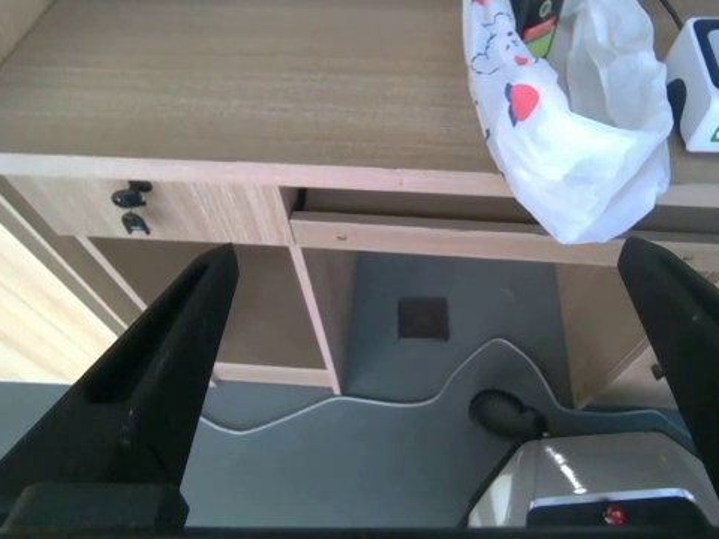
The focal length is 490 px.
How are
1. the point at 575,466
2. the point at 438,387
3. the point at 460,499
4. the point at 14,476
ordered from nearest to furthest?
1. the point at 14,476
2. the point at 575,466
3. the point at 460,499
4. the point at 438,387

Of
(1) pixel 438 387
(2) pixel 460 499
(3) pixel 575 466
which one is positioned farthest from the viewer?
(1) pixel 438 387

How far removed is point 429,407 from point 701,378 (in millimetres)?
950

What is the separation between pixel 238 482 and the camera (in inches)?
37.09

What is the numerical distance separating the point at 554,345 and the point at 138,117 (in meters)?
0.922

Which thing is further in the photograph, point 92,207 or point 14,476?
point 92,207

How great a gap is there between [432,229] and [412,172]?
10.5 centimetres

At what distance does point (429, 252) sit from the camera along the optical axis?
21.97 inches

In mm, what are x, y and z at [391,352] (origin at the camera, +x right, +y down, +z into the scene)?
(67, 184, 1067)

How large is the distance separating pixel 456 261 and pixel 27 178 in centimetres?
89.3

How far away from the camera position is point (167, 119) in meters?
0.477

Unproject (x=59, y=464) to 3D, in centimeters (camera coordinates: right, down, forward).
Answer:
(-4.4, 2.8, 7.1)

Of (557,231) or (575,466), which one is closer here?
(557,231)

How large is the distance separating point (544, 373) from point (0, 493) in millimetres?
1071

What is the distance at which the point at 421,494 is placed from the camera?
911 mm

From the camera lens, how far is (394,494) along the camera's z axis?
35.96 inches

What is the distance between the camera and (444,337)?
1.081m

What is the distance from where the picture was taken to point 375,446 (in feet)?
3.164

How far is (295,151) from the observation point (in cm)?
44.7

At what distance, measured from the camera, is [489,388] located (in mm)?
1012

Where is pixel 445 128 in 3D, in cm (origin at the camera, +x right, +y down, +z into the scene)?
(8.0, -13.3, 46.0)

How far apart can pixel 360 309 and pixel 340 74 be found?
2.238ft

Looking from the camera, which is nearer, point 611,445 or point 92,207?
point 92,207
